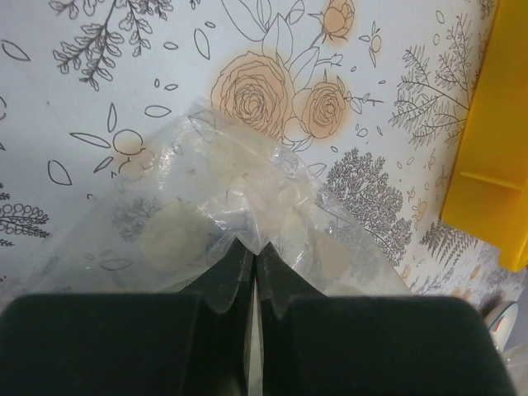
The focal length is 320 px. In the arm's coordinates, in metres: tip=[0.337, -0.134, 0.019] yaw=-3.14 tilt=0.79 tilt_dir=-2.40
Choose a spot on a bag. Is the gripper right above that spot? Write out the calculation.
Bag: pixel (239, 194)
Where the gripper would land: (249, 236)
Offset right in the image ≈ -0.006 m
Offset up in the image ≈ 0.023 m
Image right, in the arm's axes = (cos(yaw), sin(yaw)) = (cos(-3.14), sin(-3.14)) = (-1.000, -0.002)
Image up, in the arm's axes = (-sin(yaw), cos(yaw)) = (0.002, -1.000)
Move = offset right × image right + offset up × image up = -0.006 × (-1.000, -0.002) + 0.023 × (0.002, -1.000) = (0.006, -0.023) m
Target = tip + move = (0.337, -0.134) + (0.006, -0.023) = (0.343, -0.157) m
Length of the move = √(0.006² + (-0.023)²) = 0.024 m
Lined up (within 0.02 m)? 0.024 ≥ 0.02, so no
